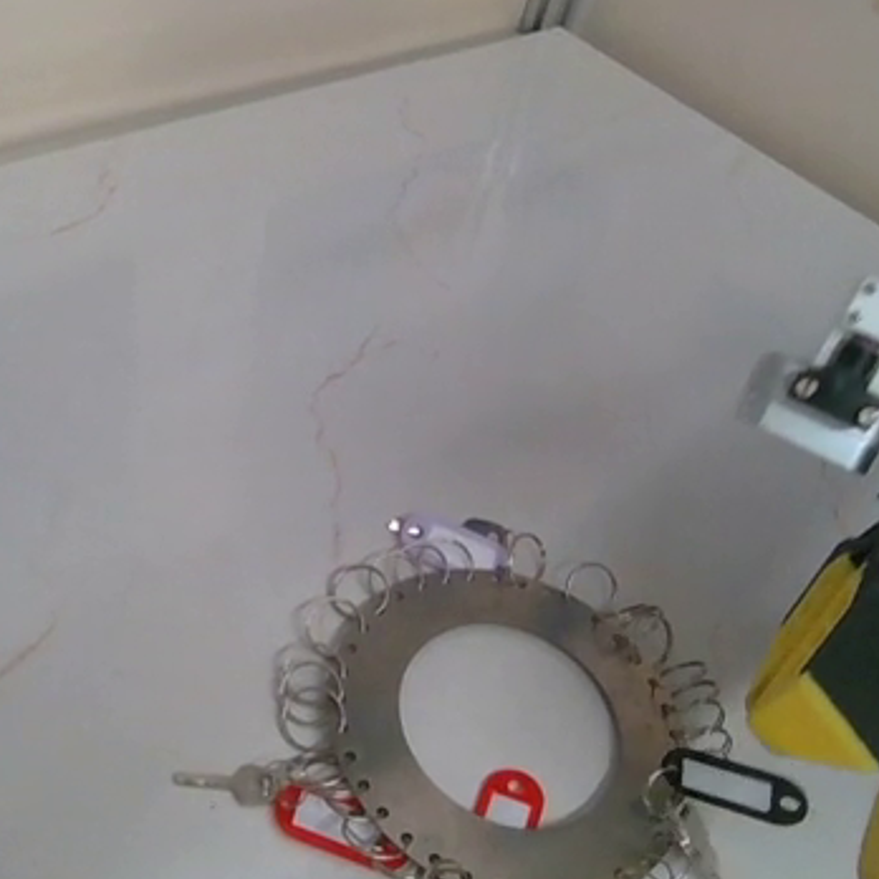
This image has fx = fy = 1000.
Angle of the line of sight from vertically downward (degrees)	46
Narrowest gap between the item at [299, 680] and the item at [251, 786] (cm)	2.9
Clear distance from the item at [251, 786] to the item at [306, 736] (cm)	1.2
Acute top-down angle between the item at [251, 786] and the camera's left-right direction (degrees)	7
